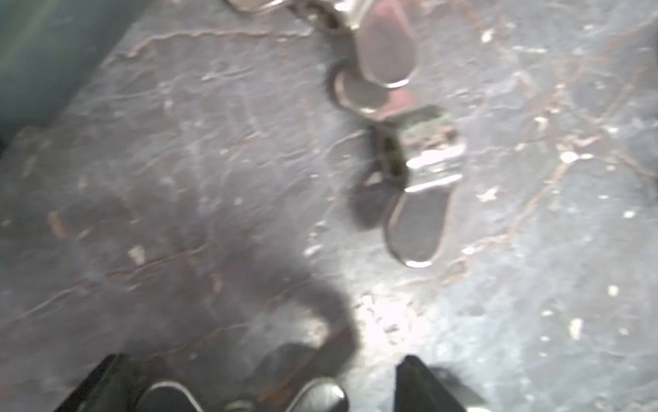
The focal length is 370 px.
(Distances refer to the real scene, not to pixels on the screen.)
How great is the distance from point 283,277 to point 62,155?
0.068m

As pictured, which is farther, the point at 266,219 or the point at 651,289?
the point at 651,289

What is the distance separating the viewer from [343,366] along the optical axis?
0.382 ft

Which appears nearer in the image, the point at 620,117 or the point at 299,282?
the point at 299,282

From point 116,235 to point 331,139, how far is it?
6.6 centimetres

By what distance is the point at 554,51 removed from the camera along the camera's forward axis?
135 mm

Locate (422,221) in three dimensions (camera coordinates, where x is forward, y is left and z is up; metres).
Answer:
(0.104, -0.024, -0.003)

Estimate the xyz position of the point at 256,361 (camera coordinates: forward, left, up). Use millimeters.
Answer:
(106, 21, -41)

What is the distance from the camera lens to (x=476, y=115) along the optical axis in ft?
0.413

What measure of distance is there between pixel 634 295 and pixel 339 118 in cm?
12.4

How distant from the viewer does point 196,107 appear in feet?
0.307

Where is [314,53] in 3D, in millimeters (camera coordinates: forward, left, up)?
(104, 5, 42)

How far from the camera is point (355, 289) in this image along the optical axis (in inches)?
4.55

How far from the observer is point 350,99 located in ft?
0.345

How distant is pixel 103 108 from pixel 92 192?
0.069 ft

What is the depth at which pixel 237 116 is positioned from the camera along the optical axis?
3.86 inches

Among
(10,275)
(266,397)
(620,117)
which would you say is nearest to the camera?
(10,275)

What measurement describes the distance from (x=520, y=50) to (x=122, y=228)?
134 millimetres

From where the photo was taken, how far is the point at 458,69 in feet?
0.401

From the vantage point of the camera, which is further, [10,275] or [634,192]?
[634,192]

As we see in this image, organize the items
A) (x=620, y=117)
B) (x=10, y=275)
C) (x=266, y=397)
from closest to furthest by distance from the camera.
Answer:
(x=10, y=275) → (x=266, y=397) → (x=620, y=117)

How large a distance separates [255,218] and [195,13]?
0.056 m

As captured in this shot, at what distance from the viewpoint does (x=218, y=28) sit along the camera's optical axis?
9.4 centimetres
